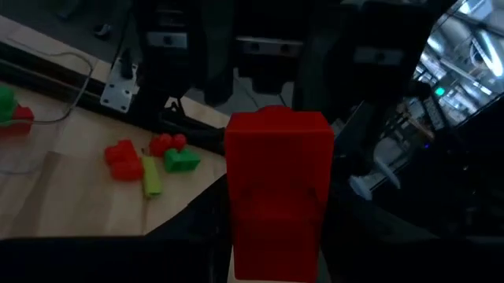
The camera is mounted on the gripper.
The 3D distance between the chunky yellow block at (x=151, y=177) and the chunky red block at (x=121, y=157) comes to 56 millimeters.
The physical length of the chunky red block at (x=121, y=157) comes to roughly 63 millimeters.
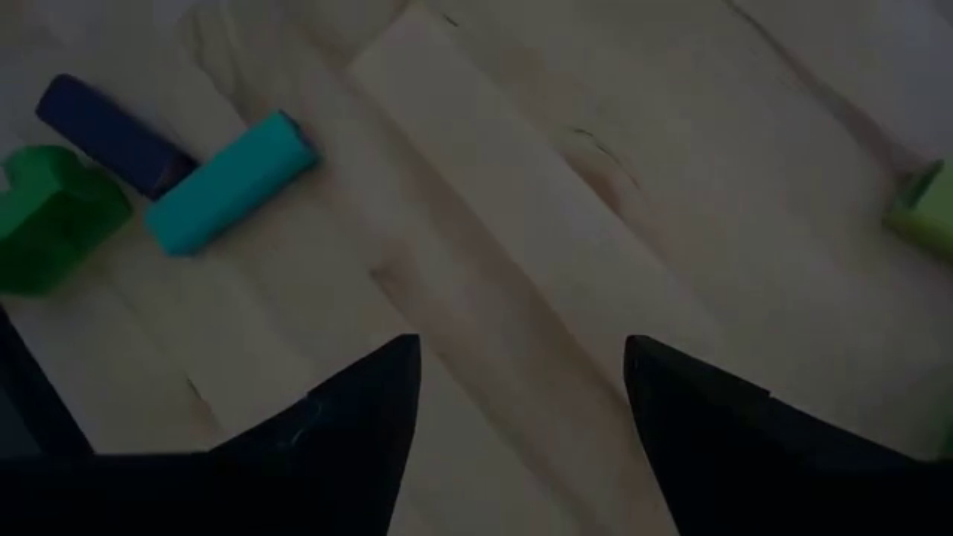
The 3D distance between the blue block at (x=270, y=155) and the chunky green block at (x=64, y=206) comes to 89 millimeters.
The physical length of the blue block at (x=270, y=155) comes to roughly 77 millimeters.
